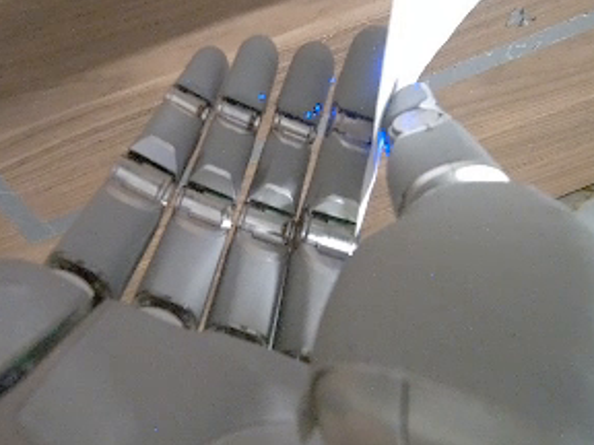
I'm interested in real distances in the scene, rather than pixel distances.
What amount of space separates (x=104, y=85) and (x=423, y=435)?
0.978 feet

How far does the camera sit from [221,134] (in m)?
0.13

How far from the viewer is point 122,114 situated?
1.028ft

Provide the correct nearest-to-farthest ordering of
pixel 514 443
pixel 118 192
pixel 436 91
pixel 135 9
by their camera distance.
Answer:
pixel 514 443
pixel 118 192
pixel 135 9
pixel 436 91

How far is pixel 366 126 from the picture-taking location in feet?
0.39

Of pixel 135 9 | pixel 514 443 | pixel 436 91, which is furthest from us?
pixel 436 91

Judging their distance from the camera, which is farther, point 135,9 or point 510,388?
point 135,9

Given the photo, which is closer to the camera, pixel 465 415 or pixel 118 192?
pixel 465 415

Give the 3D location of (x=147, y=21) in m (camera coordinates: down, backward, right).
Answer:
(-0.113, -0.275, -0.092)

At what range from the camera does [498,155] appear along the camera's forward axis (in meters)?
0.51

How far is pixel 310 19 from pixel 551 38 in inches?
8.85

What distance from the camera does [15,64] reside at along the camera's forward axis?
264mm

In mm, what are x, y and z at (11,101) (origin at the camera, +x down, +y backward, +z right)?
(-71, -279, -181)

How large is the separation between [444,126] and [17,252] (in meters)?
0.38

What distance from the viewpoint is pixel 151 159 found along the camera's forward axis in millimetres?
112

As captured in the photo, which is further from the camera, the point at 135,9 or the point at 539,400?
the point at 135,9

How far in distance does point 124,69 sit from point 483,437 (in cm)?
29.6

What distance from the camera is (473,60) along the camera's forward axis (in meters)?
0.39

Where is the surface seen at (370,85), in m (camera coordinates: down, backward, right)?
(-0.034, -0.124, 0.019)

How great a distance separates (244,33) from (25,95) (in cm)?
14.4

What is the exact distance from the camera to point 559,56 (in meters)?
0.42

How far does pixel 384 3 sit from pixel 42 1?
0.710 feet

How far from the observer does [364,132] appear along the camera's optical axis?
0.12m
